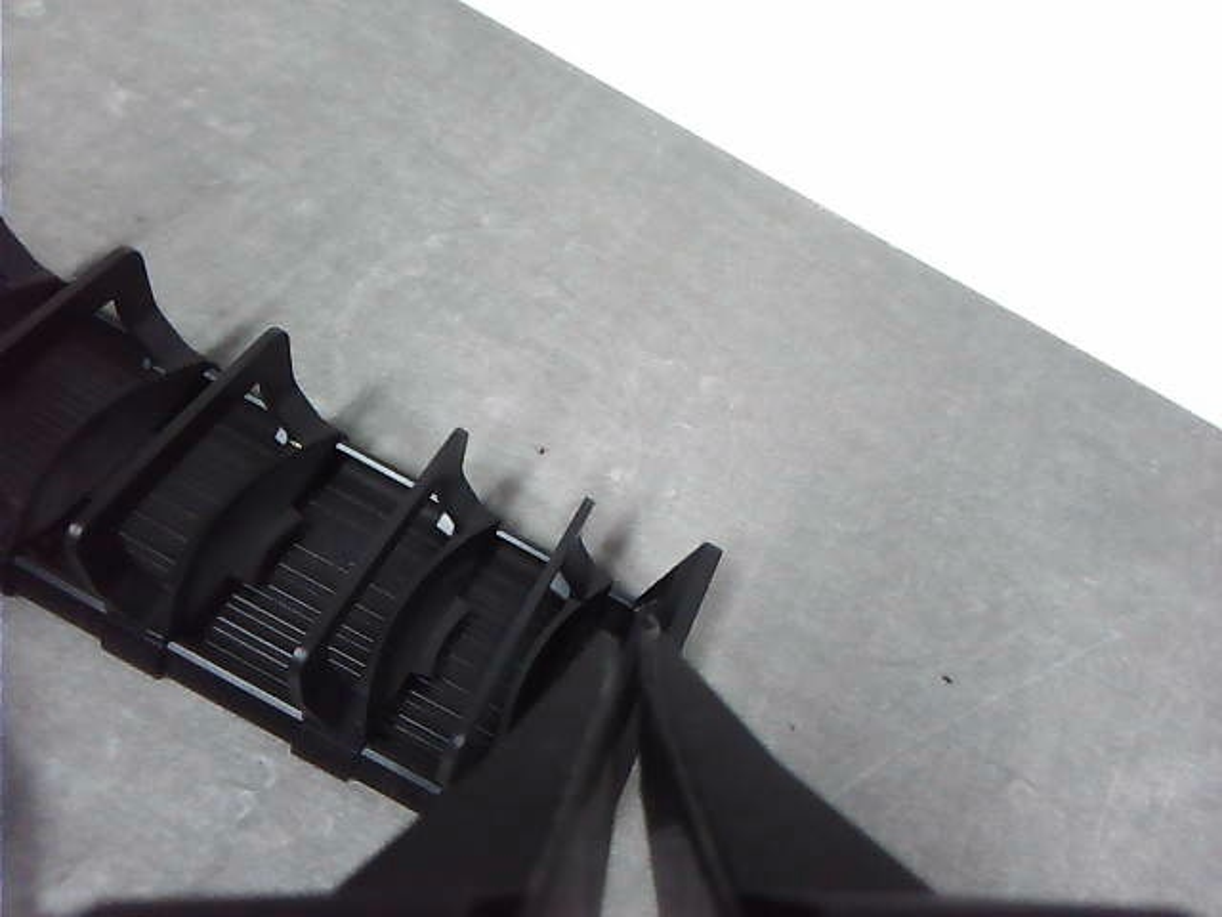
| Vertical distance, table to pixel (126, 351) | 3.4 centimeters |
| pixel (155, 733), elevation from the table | 0.0 centimeters |
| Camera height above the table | 34.4 centimeters |
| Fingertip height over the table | 23.1 centimeters |
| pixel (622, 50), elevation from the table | 2.3 centimeters |
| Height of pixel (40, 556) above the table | 1.6 centimeters |
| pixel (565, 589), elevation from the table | 2.2 centimeters |
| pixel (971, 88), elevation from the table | 10.8 centimeters |
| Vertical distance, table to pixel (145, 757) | 0.0 centimeters |
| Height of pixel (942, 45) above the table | 12.1 centimeters |
